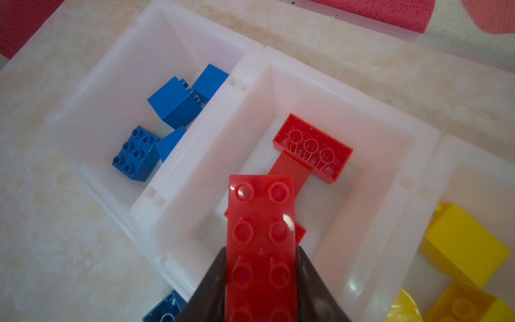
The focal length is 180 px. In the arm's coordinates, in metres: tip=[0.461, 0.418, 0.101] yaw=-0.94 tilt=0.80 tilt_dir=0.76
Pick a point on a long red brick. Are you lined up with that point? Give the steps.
Long red brick: pixel (260, 222)
Where the gripper would land if lowered vertically: (259, 259)
Error right in the image ≈ 0.003 m
Error up in the image ≈ 0.016 m
Image right, in the arm's axes = (cos(yaw), sin(yaw)) = (cos(-0.94), sin(-0.94)) = (0.590, -0.808)
Image up, in the arm's axes = (-sin(yaw), cos(yaw)) = (0.808, 0.590)
Move = error right · image right + error up · image up = 0.003 · (0.590, -0.808) + 0.016 · (0.808, 0.590) = (0.015, 0.007) m
New position = tip + move = (0.461, 0.418) + (0.015, 0.007) = (0.476, 0.425) m
Length of the move = √(0.015² + 0.007²) = 0.017 m
Lined up (within 0.02 m)? 0.017 < 0.02, so yes
